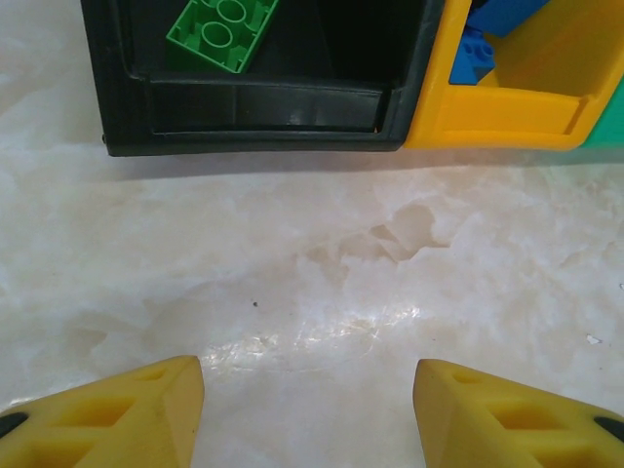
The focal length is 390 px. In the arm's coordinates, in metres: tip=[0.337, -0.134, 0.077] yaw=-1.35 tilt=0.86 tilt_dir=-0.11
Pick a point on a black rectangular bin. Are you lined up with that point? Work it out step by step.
Black rectangular bin: at (332, 82)
Going straight down, the gripper lands at: (249, 376)
Error right in the image ≈ 0.015 m
Error up in the image ≈ 0.109 m
Image right, in the arm's axes = (cos(yaw), sin(yaw)) = (cos(-1.35), sin(-1.35)) = (0.219, -0.976)
Image up, in the arm's axes = (-sin(yaw), cos(yaw)) = (0.976, 0.219)
Move = error right * image right + error up * image up = 0.015 * (0.219, -0.976) + 0.109 * (0.976, 0.219) = (0.110, 0.009) m
New position = tip + move = (0.337, -0.134) + (0.110, 0.009) = (0.447, -0.125) m
Length of the move = sqrt(0.110^2 + 0.009^2) = 0.110 m
Lined up (within 0.02 m)? 0.110 >= 0.02, so no
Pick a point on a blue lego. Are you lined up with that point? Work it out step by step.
Blue lego: at (499, 17)
Going straight down, the gripper lands at: (249, 376)
Error right in the image ≈ 0.118 m
Error up in the image ≈ 0.188 m
Image right, in the arm's axes = (cos(yaw), sin(yaw)) = (cos(-1.35), sin(-1.35)) = (0.219, -0.976)
Image up, in the arm's axes = (-sin(yaw), cos(yaw)) = (0.976, 0.219)
Move = error right * image right + error up * image up = 0.118 * (0.219, -0.976) + 0.188 * (0.976, 0.219) = (0.209, -0.074) m
New position = tip + move = (0.337, -0.134) + (0.209, -0.074) = (0.546, -0.208) m
Length of the move = sqrt(0.209^2 + (-0.074)^2) = 0.222 m
Lined up (within 0.02 m)? 0.222 >= 0.02, so no
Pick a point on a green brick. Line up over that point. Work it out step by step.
Green brick: at (217, 34)
Going straight down, the gripper lands at: (249, 376)
Error right in the image ≈ -0.028 m
Error up in the image ≈ 0.140 m
Image right, in the arm's axes = (cos(yaw), sin(yaw)) = (cos(-1.35), sin(-1.35)) = (0.219, -0.976)
Image up, in the arm's axes = (-sin(yaw), cos(yaw)) = (0.976, 0.219)
Move = error right * image right + error up * image up = -0.028 * (0.219, -0.976) + 0.140 * (0.976, 0.219) = (0.131, 0.058) m
New position = tip + move = (0.337, -0.134) + (0.131, 0.058) = (0.468, -0.076) m
Length of the move = sqrt(0.131^2 + 0.058^2) = 0.143 m
Lined up already (within 0.02 m)? 0.143 >= 0.02, so no
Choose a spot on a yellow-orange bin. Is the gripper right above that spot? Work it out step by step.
Yellow-orange bin: at (575, 67)
Going straight down, the gripper lands at: (249, 376)
Error right in the image ≈ 0.158 m
Error up in the image ≈ 0.159 m
Image right, in the arm's axes = (cos(yaw), sin(yaw)) = (cos(-1.35), sin(-1.35)) = (0.219, -0.976)
Image up, in the arm's axes = (-sin(yaw), cos(yaw)) = (0.976, 0.219)
Move = error right * image right + error up * image up = 0.158 * (0.219, -0.976) + 0.159 * (0.976, 0.219) = (0.190, -0.119) m
New position = tip + move = (0.337, -0.134) + (0.190, -0.119) = (0.527, -0.253) m
Length of the move = sqrt(0.190^2 + (-0.119)^2) = 0.224 m
Lined up (within 0.02 m)? 0.224 >= 0.02, so no
